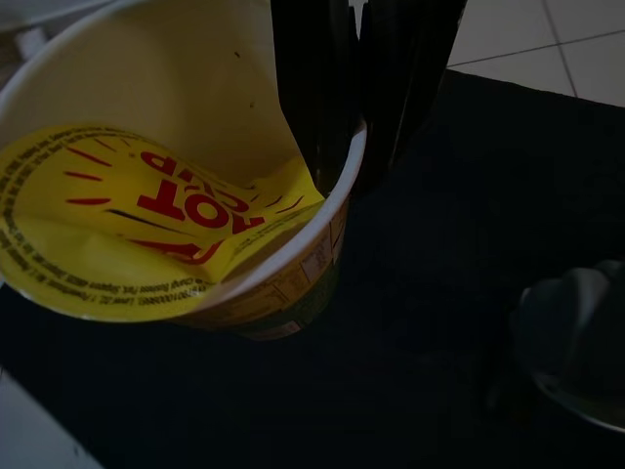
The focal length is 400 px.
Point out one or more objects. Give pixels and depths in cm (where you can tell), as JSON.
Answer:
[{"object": "noodle cup", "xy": [167, 216], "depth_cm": 9.9}, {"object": "dark mat", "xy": [410, 322]}]

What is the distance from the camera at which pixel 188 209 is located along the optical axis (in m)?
0.106

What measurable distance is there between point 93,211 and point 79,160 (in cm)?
1.5

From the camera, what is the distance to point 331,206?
0.066 m

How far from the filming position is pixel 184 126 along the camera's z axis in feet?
0.413

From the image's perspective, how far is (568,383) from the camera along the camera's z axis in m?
0.246

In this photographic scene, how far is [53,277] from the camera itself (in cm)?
6.0

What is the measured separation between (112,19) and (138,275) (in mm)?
69

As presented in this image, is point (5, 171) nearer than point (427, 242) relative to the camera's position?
Yes

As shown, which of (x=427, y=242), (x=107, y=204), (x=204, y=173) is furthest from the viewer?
(x=427, y=242)

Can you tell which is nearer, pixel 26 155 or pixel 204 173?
pixel 26 155

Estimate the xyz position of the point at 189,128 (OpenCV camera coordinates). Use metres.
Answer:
(-0.040, -0.033, 0.128)

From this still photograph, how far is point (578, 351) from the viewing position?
0.773 ft

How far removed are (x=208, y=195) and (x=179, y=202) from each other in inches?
0.47

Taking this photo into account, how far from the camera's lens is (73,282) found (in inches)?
2.37

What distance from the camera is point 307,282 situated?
8.5cm

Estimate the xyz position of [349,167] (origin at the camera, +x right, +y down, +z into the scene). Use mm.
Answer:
(6, -11, 69)

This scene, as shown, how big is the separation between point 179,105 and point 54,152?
0.152ft
